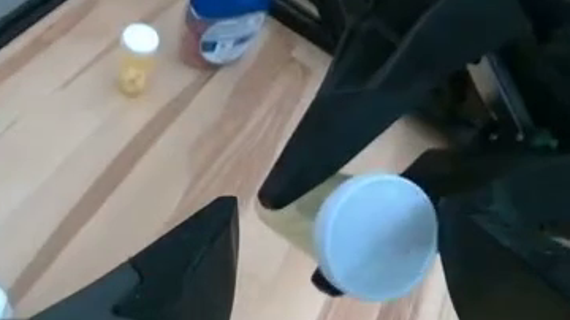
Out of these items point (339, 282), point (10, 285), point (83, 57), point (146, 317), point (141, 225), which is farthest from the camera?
point (83, 57)

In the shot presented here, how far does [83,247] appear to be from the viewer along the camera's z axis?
35.5cm

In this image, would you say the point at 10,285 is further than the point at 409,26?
Yes

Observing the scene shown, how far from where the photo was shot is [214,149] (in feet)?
1.41

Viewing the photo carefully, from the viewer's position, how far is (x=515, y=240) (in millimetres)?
81

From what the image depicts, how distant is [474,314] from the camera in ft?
0.29

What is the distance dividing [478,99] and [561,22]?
1.46 inches

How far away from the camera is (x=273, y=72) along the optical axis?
1.618ft

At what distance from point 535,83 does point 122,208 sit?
30.5cm

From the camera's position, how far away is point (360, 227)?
4.12 inches

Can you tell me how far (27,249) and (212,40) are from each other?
0.21m

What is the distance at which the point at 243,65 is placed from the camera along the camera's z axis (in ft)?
1.59

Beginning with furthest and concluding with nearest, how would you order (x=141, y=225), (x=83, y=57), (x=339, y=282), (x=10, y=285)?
(x=83, y=57) → (x=141, y=225) → (x=10, y=285) → (x=339, y=282)

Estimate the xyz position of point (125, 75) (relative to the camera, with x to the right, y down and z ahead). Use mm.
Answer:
(-127, -68, 406)

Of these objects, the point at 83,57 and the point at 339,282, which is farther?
the point at 83,57

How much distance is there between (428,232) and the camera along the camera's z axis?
0.11 metres

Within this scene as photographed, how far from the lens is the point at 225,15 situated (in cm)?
40.5

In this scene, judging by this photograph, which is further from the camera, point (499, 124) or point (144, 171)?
point (144, 171)

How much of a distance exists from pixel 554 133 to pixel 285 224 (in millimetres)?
90

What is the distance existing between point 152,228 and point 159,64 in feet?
0.50

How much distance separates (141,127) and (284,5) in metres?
0.21

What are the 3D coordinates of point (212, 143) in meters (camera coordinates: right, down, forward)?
(-0.061, -0.014, 0.432)

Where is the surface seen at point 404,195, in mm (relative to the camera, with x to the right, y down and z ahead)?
(25, 7, 107)
